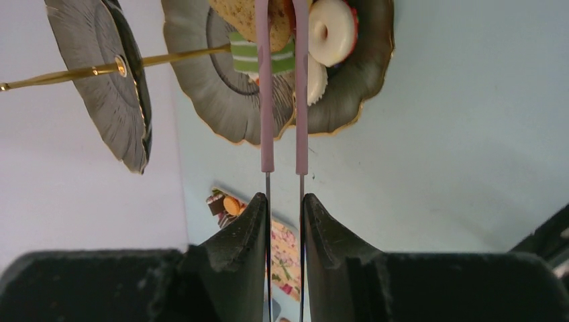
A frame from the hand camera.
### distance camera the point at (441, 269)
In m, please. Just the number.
0.032

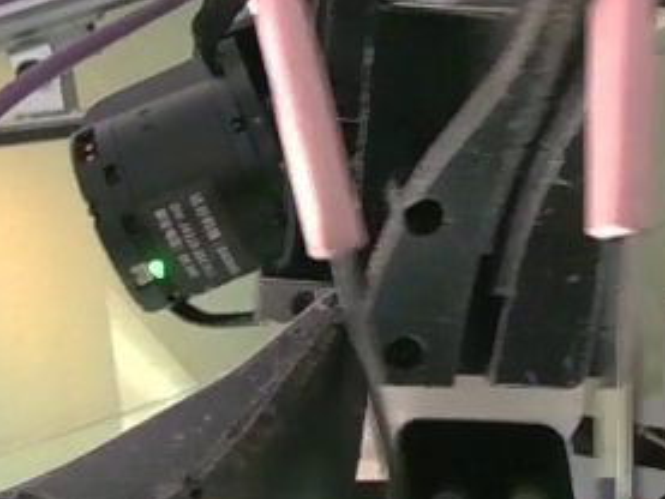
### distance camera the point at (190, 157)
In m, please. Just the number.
0.283

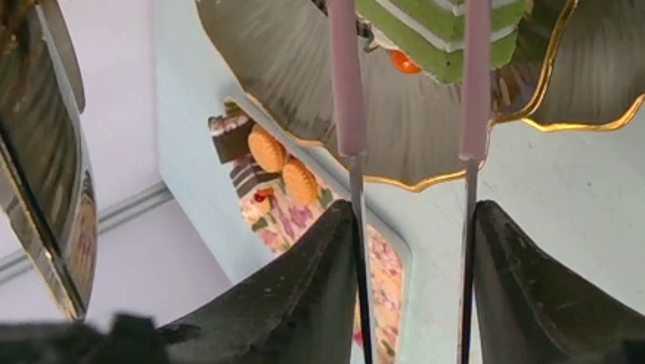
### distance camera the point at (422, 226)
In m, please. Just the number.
0.523

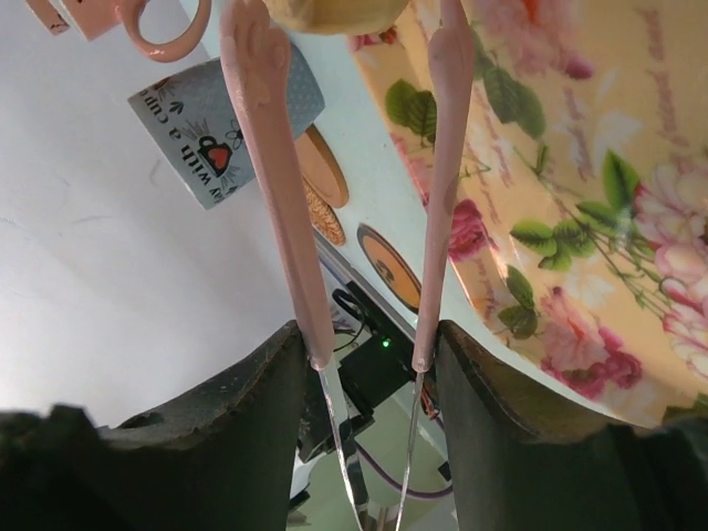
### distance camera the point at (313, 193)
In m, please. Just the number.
0.417

